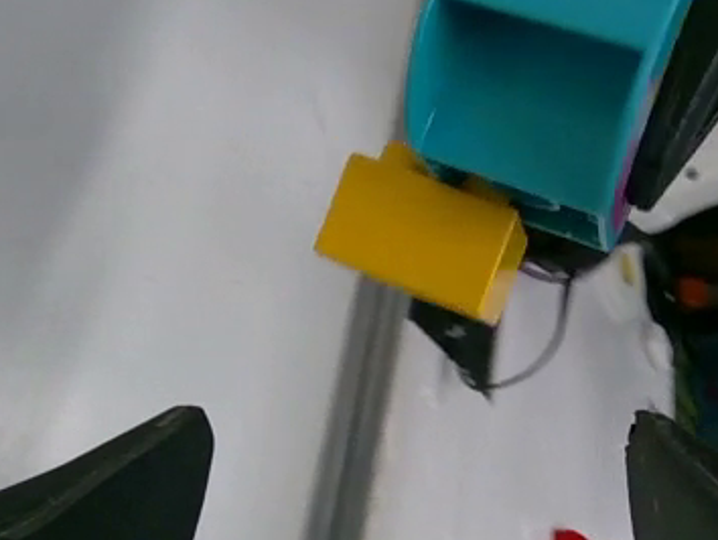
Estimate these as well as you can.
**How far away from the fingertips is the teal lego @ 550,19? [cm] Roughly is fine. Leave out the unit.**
8

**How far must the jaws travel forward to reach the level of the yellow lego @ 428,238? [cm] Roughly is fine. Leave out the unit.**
2

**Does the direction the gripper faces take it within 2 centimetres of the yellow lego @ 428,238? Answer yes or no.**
No

